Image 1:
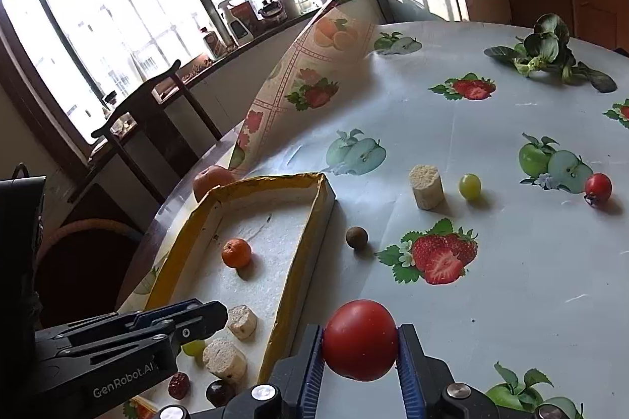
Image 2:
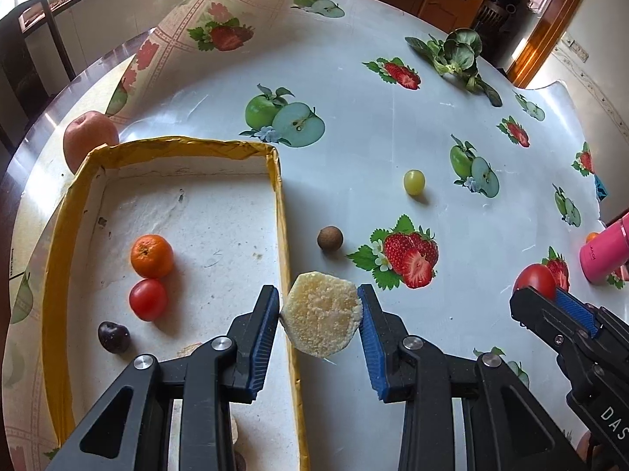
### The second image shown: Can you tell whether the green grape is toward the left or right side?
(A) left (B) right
B

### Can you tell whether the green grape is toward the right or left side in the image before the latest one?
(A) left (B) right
B

